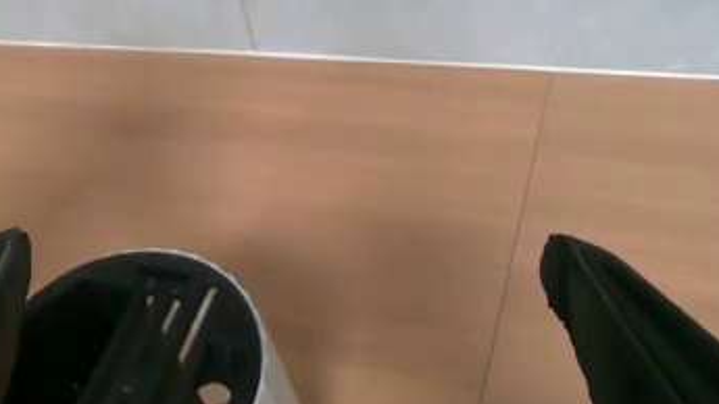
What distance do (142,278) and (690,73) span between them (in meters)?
0.56

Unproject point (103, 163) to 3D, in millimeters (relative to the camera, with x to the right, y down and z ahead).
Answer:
(-277, -44, 716)

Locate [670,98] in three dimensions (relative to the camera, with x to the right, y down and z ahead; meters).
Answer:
(0.277, -0.091, 0.691)

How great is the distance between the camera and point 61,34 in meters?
0.86

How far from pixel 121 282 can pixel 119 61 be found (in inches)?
22.59

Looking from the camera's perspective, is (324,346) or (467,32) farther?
(467,32)

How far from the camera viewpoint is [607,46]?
2.260 ft

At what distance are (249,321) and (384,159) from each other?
0.38m

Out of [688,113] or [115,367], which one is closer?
[115,367]

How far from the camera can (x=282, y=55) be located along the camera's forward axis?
2.606 ft

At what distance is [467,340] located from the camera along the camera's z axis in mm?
537

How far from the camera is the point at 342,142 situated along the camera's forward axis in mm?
696

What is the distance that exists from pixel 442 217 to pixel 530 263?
84mm

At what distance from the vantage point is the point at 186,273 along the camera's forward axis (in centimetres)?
33.9

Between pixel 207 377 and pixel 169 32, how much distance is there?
60.1cm

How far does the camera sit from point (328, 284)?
580 millimetres

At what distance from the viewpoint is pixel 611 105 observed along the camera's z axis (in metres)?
0.69

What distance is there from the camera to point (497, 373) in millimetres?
516

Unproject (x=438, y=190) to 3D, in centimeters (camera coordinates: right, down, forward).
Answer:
(6.8, -0.9, 64.0)

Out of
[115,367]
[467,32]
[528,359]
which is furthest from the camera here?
[467,32]

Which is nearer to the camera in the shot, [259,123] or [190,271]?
[190,271]

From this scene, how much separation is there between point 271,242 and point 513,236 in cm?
20.6

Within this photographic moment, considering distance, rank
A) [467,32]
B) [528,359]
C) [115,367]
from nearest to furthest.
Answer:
[115,367] < [528,359] < [467,32]
